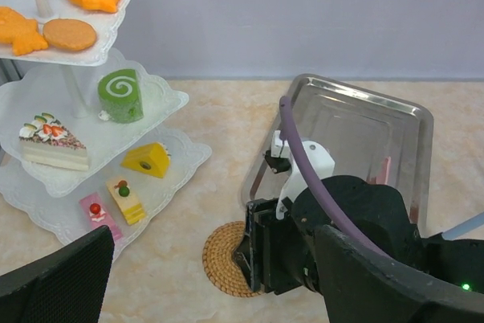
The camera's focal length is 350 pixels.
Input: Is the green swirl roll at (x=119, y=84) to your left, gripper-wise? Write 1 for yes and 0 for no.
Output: 1
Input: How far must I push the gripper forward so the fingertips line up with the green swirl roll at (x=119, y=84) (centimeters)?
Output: 27.0 cm
